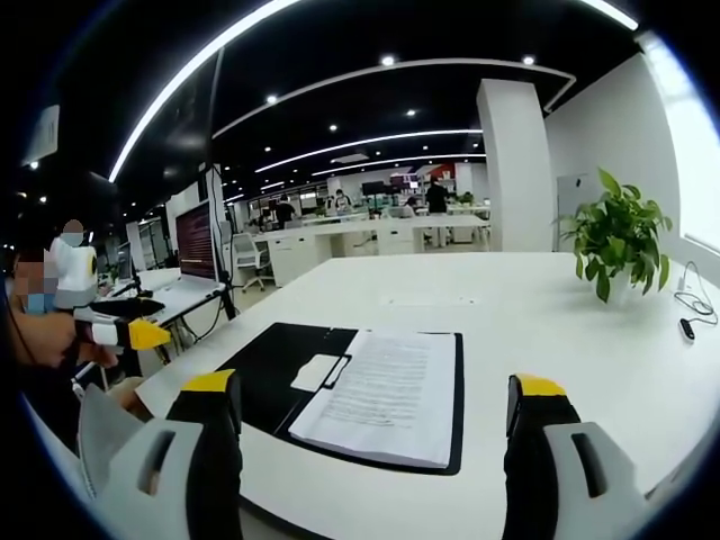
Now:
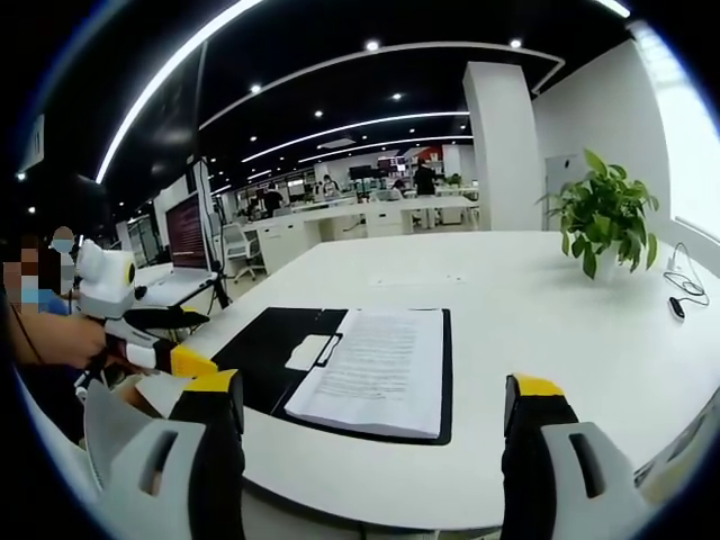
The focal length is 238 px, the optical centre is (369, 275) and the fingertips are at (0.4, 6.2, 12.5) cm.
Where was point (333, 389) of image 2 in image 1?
[340, 414]
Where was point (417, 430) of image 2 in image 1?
[425, 460]
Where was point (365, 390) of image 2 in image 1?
[373, 417]
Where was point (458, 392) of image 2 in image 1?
[469, 420]
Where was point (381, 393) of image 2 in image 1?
[390, 420]
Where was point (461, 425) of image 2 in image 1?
[470, 455]
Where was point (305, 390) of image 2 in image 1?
[311, 414]
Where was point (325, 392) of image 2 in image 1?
[331, 416]
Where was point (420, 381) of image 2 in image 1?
[430, 409]
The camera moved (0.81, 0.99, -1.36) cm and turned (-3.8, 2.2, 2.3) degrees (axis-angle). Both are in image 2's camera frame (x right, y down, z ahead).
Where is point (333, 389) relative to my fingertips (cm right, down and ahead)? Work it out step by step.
Same point in image 1: (340, 414)
Lens distortion: too large to triangulate
Depth ≈ 32.3 cm
Right of the camera ≈ -5.3 cm
Down from the camera ≈ 17.0 cm
From the fingertips = (right, down, depth) - fingertips = (-5.3, 17.0, 32.3) - (0.4, 6.2, 12.5) = (-5.7, 10.8, 19.8) cm
Between the fingers? no
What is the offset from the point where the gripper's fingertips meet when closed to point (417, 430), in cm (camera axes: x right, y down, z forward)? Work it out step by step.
Same point in image 1: (425, 460)
Lens distortion: too large to triangulate
Depth ≈ 23.7 cm
Right of the camera ≈ 5.7 cm
Down from the camera ≈ 18.6 cm
From the fingertips = (right, down, depth) - fingertips = (5.7, 18.6, 23.7) - (0.4, 6.2, 12.5) = (5.3, 12.4, 11.2) cm
Between the fingers? no
